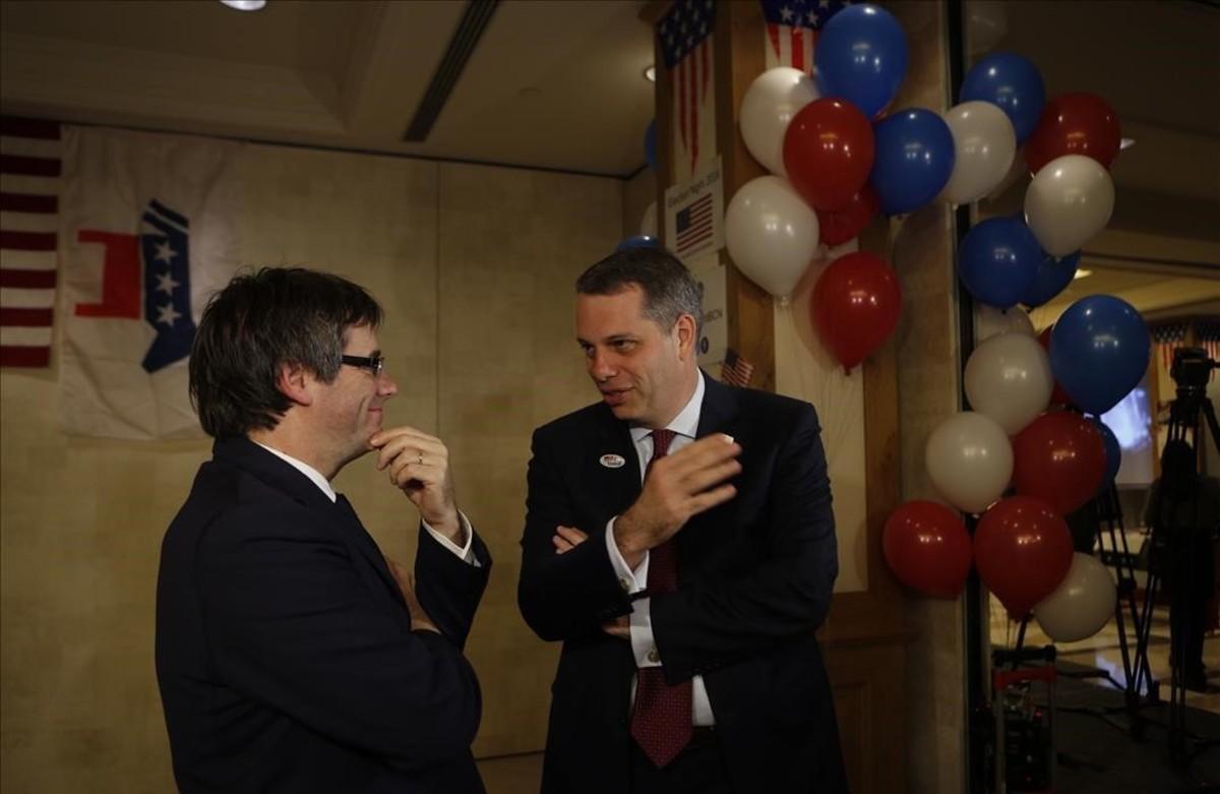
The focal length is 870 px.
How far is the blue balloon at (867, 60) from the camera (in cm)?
259.0
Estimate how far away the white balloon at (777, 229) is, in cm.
261.7
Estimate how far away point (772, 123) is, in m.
2.69
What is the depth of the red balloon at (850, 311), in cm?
262.5
